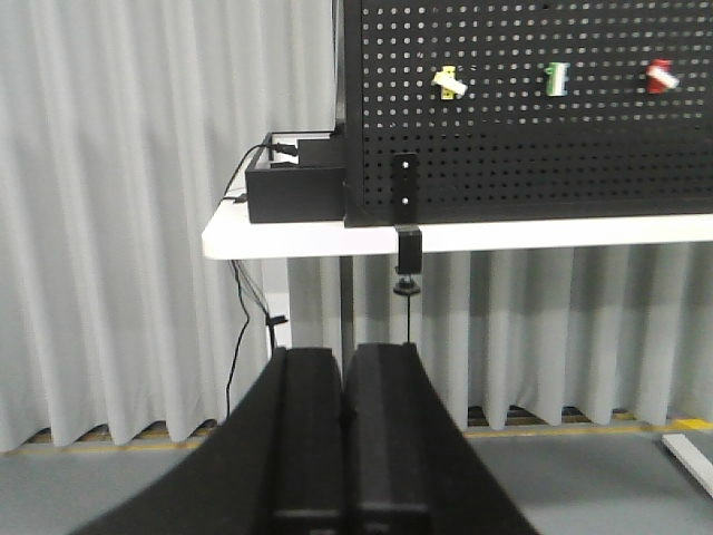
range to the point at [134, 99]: 52.0 inches.
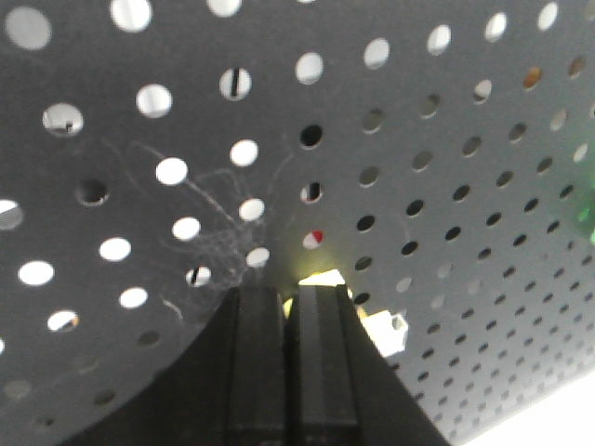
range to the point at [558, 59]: 4.9 inches.
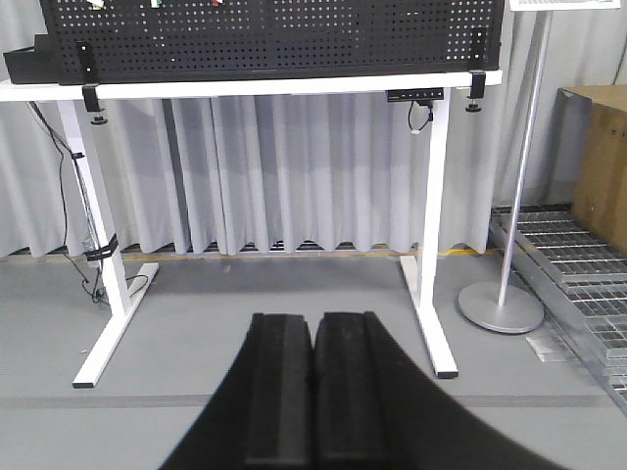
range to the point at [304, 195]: 80.0 inches.
